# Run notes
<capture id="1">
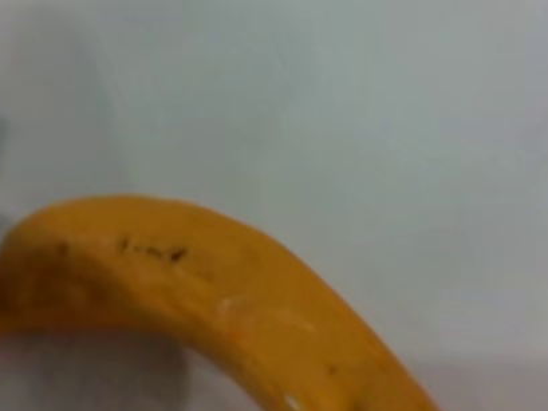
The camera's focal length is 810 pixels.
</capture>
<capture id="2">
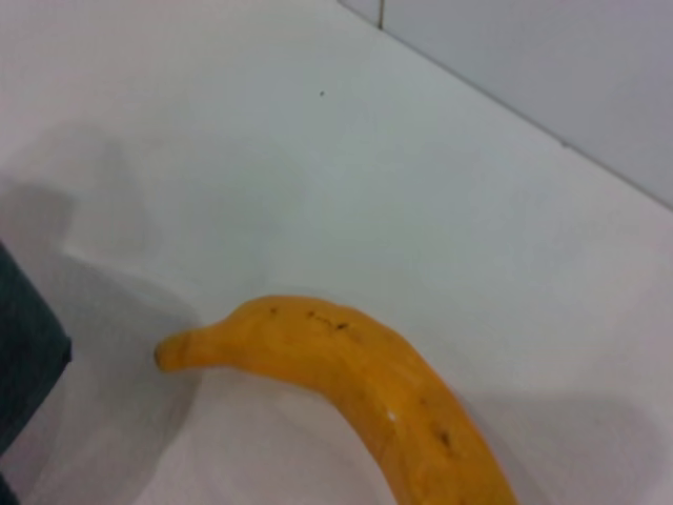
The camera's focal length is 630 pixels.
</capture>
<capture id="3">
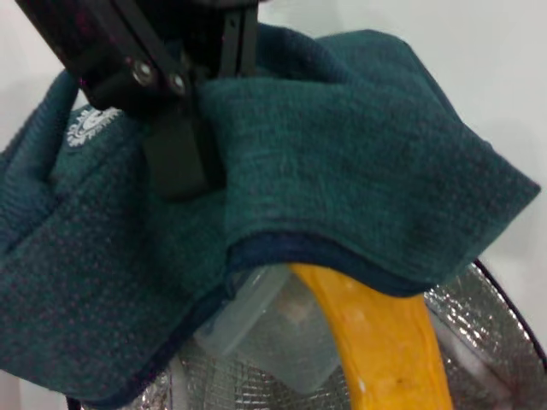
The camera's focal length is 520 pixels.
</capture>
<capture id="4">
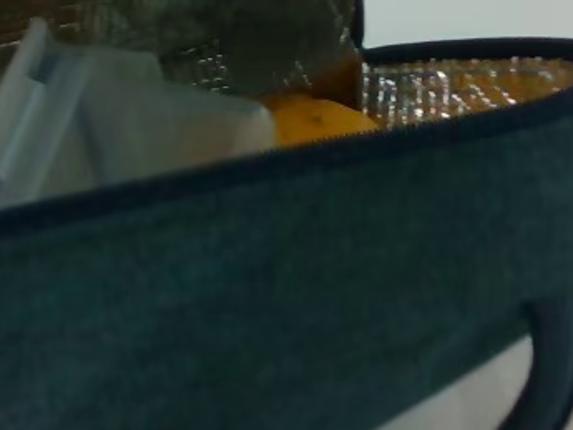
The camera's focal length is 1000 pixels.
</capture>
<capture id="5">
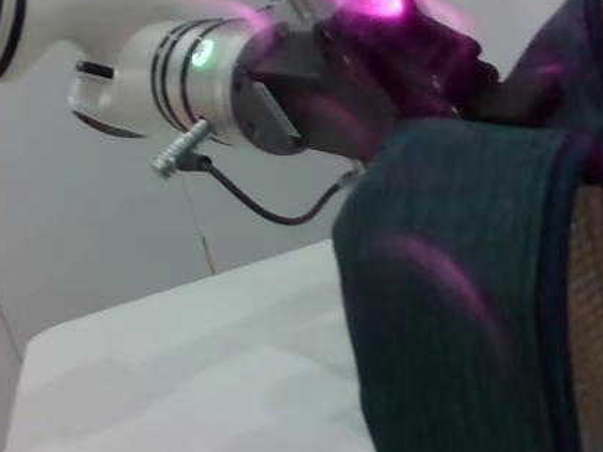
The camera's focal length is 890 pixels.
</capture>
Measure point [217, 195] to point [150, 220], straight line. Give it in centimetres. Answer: 12
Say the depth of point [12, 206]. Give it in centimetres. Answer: 145
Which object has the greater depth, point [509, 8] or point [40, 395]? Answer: point [509, 8]
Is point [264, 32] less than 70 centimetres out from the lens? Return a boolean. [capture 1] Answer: True
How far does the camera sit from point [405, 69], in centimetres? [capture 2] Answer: 39
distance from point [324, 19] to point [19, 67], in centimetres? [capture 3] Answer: 24
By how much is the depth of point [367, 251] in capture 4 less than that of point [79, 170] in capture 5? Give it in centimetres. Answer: 125
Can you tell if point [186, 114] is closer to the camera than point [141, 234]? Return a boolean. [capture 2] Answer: False
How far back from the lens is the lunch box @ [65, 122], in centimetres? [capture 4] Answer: 25
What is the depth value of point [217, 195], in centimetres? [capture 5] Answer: 149
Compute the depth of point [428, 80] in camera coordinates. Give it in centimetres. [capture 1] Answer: 28
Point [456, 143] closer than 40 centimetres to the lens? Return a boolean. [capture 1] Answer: True
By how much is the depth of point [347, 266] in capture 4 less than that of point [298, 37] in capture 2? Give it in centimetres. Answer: 21
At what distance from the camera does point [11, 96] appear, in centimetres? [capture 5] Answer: 141
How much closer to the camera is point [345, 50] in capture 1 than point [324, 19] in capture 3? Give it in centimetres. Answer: 10
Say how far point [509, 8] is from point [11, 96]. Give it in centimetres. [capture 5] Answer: 82
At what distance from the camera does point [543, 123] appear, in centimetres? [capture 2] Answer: 36
